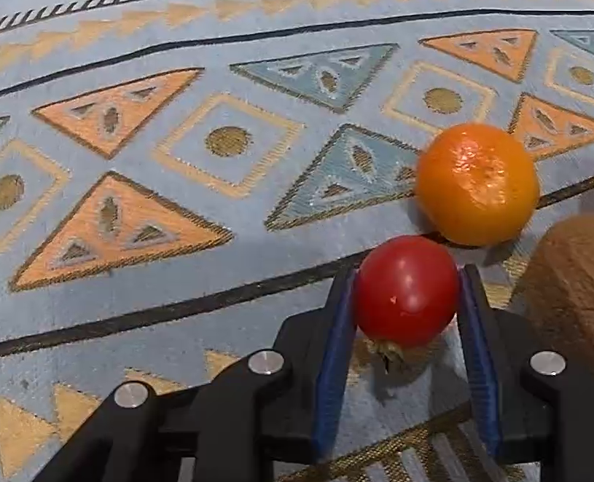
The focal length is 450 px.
nearer of the spot at <556, 218> and the spot at <411, 478> = the spot at <411, 478>
the spot at <407, 329> behind the spot at <167, 432> (depth) = 3.3 centimetres
camera-to-spot at <575, 202> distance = 16.8 centimetres
